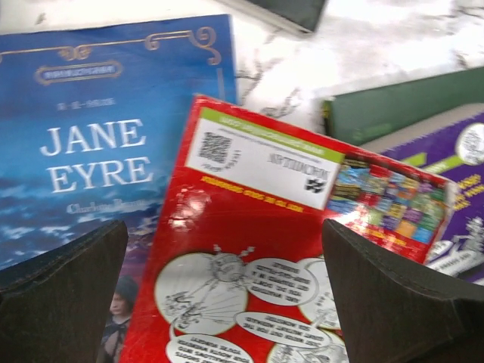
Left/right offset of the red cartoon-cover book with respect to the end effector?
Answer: 0.005 m to the right
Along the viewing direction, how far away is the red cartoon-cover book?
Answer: ~0.165 m
